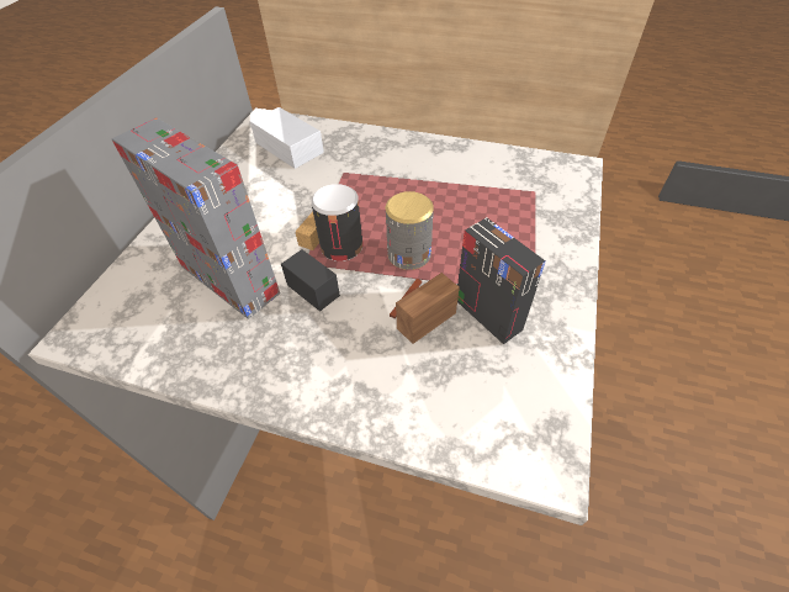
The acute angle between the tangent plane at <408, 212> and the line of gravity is 89 deg.
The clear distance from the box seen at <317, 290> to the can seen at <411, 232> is 4.1 inches.
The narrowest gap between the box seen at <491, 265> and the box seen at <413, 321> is 0.6 inches.
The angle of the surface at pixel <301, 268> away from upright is 89 deg.
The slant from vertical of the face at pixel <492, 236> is 90 deg.
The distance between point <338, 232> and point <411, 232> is 4.7 inches.
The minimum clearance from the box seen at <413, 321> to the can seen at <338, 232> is 6.2 inches.
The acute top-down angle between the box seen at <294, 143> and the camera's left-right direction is 45 deg.
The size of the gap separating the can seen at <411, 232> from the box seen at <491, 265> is 3.4 inches.
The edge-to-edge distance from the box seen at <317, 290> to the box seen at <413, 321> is 4.4 inches.
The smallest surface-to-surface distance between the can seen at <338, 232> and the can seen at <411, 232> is 1.8 inches.
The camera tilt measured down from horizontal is 51 deg.
